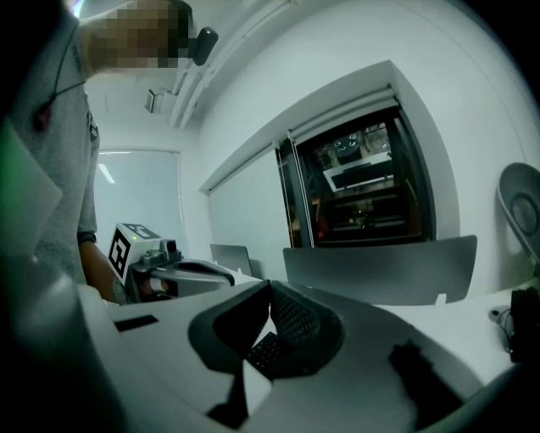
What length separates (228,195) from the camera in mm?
1352

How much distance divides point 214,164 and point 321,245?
126.5cm

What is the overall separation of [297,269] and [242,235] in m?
0.760

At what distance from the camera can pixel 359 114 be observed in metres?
0.517

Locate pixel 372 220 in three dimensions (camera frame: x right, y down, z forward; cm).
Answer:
(68.6, 2.5, 71.8)

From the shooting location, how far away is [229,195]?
134.4 centimetres

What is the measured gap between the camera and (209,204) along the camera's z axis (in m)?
1.727

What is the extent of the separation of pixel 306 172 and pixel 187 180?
1569 millimetres

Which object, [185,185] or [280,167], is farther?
[185,185]

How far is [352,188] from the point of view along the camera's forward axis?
0.781 m

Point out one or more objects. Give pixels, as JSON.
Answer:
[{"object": "keys", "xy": [264, 349]}]

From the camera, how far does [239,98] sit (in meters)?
0.917

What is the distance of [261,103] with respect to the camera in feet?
2.416

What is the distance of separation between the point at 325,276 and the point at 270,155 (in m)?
0.871

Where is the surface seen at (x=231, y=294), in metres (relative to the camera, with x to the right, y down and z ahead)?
(-0.026, 0.053, 0.079)

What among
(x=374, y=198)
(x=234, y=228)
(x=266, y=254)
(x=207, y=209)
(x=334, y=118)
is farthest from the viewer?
(x=207, y=209)

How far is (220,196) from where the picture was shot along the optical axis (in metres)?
1.480

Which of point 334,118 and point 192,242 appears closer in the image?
point 334,118
